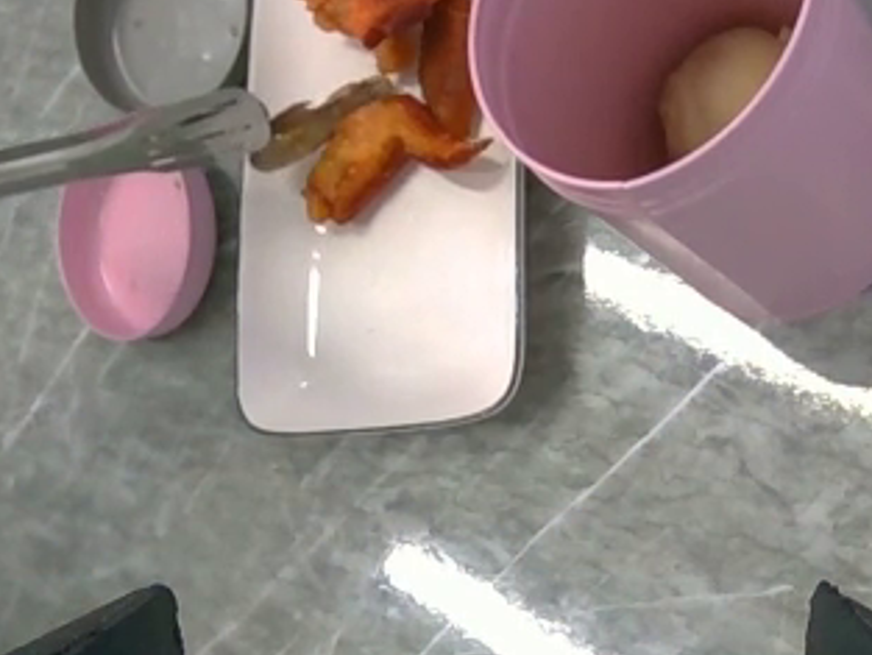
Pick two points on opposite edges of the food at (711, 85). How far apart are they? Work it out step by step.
Actual size ≈ 5.0 cm
Opposite edges: (667, 131), (765, 32)
Apparent size = √((765 − 667)² + (131 − 32)²) = 139 px
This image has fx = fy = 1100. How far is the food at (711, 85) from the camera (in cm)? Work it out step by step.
Distance = focal length × actual size ÷ apparent size = 1100 × 5.0 ÷ 139 = 39.6 cm
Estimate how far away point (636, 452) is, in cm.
45.1
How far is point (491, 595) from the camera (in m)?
0.48
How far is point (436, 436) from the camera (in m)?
0.50
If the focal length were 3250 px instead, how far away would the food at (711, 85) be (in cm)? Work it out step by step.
Distance = focal length × actual size ÷ apparent size = 3250 × 5.0 ÷ 139 = 116.9 cm
